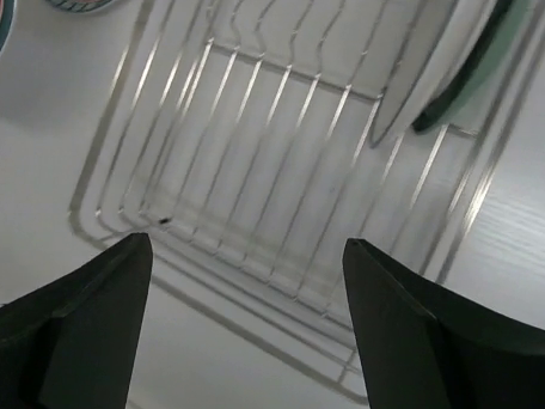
Operator: Which is at a greater distance from the camera, the surface at [397, 14] or the surface at [387, 364]? Reply in plain English.
Robot: The surface at [397, 14] is further away.
Operator: How far away from the viewer does the surface at [283, 101] sit? Reply in plain English.
Robot: The depth is 18.3 in.
Operator: Which object has the greater depth, the surface at [200, 227] or the surface at [543, 81]? Reply in plain English.
Robot: The surface at [200, 227] is the more distant one.
Operator: Let me know the depth of the surface at [32, 261]. Reply in plain English.
Robot: The surface at [32, 261] sits about 22.6 in away.
Operator: Tell me the distance from the camera to the surface at [512, 135]. Reply in plain English.
Robot: Its depth is about 15.6 in.
